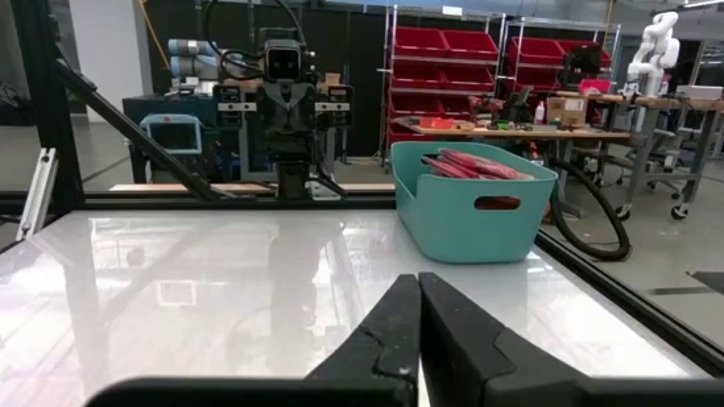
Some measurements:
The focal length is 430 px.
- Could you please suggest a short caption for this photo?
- Robotics workspace with a glossy white table
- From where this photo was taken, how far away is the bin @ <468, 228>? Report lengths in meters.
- ~0.53m.
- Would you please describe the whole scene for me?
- A teal basket holding red packages sits on a glossy white table, with black gripper fingers in the foreground. Behind it are robotic equipment, shelves of red bins and wheeled workbenches. A white robot arm stands at the upper right of what looks like a lab or workshop.
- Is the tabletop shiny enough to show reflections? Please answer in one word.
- Yes
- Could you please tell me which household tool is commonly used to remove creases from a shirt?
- A clothes iron
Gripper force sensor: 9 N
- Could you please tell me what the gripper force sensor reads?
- 9 N
